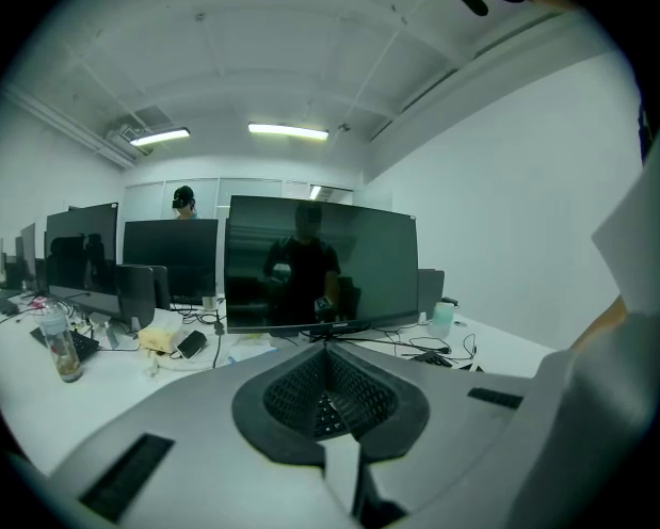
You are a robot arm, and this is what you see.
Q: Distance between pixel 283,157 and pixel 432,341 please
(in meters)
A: The distance is about 3.537 m.
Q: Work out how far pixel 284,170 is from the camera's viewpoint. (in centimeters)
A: Looks like 281.6 cm.
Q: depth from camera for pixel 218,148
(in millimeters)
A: The depth is 2378 mm.
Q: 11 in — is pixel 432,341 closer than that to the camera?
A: no
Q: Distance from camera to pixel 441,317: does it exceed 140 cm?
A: no
